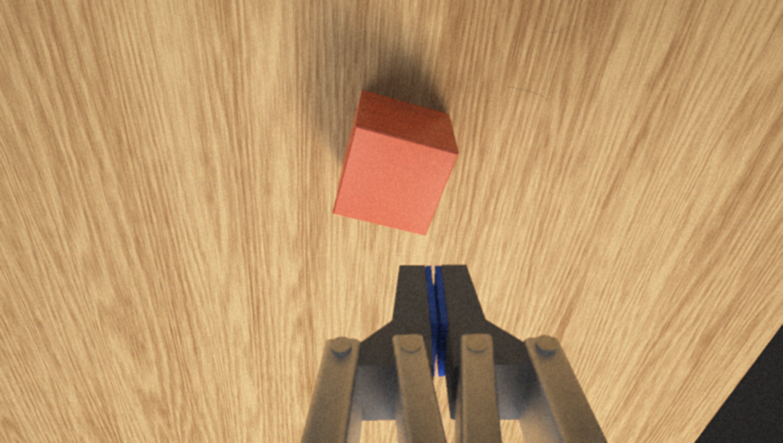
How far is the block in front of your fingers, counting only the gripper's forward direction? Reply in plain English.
In the pointing direction, the distance still to close between the jaws and the block is 56 mm.
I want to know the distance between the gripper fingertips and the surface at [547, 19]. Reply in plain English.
Distance from the claw tips to the surface at [547, 19] is estimated at 118 mm.
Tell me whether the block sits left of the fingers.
yes
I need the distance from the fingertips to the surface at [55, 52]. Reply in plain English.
Distance from the claw tips to the surface at [55, 52] is estimated at 179 mm.
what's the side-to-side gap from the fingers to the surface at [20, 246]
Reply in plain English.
Taken left-right from the claw, the surface at [20, 246] is located 201 mm to the left.
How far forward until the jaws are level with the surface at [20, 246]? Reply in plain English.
Measured along the approach axis, the fingertips are short of the surface at [20, 246] by 96 mm.
